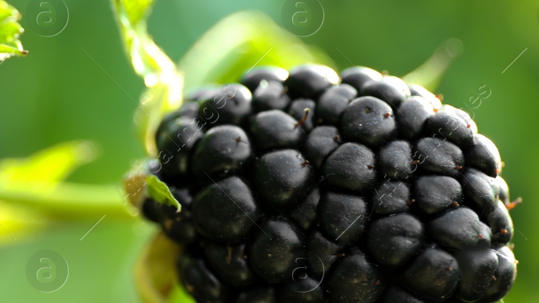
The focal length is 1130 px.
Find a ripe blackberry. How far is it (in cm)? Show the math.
Pixel: (333, 208)
Edges: (152, 168), (508, 242)
Size in pixels = sqrt((508 - 152)^2 + (242 - 168)^2) = 364 px
Physical size ≈ 2.4 cm
Depth = focal length * physical size / size in pixels = 1130 * 2.4 / 364 = 7.5 cm
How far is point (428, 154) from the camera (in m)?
0.07
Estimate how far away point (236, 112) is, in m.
0.08
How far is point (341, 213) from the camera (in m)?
0.07
